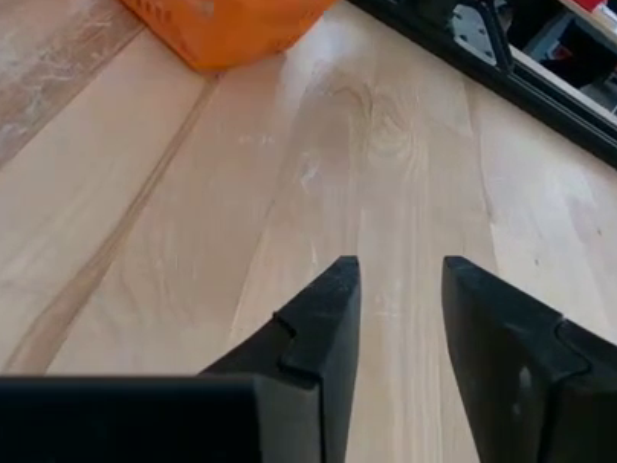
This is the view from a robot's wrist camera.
What tool-frame translation puts the tip on the orange basket @ (223, 28)? 0.074 m to the left, 0.046 m up, 0.160 m forward
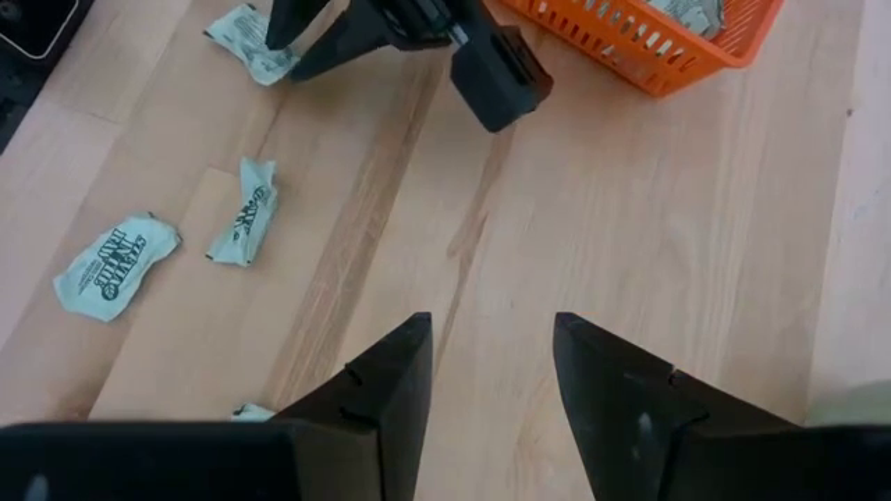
What tool-frame translation puts the tip on the orange basket @ (663, 57)? 0.094 m to the right, 0.069 m up, 0.143 m forward
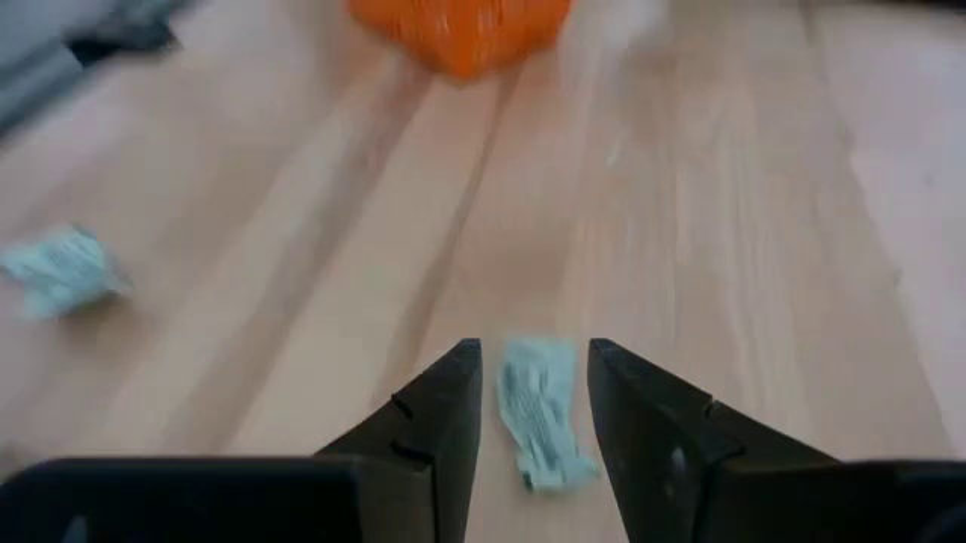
What tool-frame translation puts the tip on the orange basket @ (468, 36)? 0.020 m to the left, 0.084 m up, 0.193 m forward
